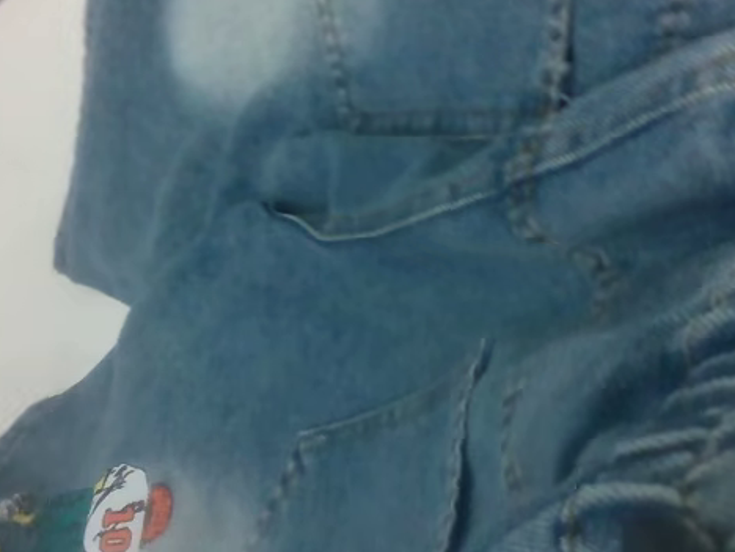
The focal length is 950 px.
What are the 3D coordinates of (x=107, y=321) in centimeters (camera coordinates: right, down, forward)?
(-15.1, 2.6, 55.1)

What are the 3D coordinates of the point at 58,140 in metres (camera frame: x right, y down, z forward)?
(-0.204, -0.089, 0.637)

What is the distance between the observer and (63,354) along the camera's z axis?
0.58 metres

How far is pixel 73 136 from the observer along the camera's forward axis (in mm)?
621

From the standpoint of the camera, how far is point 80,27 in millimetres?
636

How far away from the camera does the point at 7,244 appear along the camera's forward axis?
26.83 inches

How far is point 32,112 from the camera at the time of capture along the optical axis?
68.0 centimetres

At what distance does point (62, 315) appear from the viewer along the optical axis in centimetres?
59.7

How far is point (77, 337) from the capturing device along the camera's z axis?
575 millimetres

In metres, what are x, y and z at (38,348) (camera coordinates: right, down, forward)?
(-0.213, 0.047, 0.616)

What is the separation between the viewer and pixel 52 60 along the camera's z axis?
663 millimetres

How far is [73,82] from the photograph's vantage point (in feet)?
2.08
